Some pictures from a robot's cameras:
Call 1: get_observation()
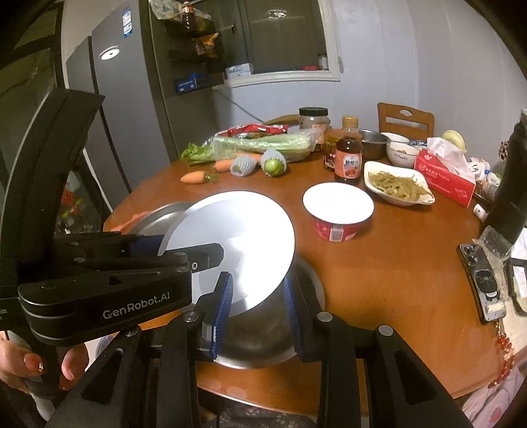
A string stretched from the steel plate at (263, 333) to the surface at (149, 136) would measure 109.1 centimetres.
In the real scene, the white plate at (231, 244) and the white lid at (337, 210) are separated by 18.3 centimetres, point to point.
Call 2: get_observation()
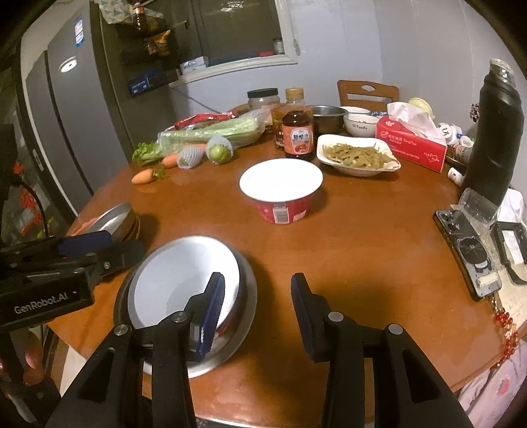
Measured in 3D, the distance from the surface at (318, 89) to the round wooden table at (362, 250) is 135.7 centimetres.
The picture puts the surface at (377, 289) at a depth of 18.0 centimetres.
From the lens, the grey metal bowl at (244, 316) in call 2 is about 14.1 centimetres away.
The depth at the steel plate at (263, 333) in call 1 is 19.7 centimetres.
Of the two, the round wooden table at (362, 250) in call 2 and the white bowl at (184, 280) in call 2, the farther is the round wooden table.
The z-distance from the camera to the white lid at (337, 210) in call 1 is 29.2 centimetres.
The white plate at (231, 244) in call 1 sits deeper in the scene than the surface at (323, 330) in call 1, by 11.5 centimetres.
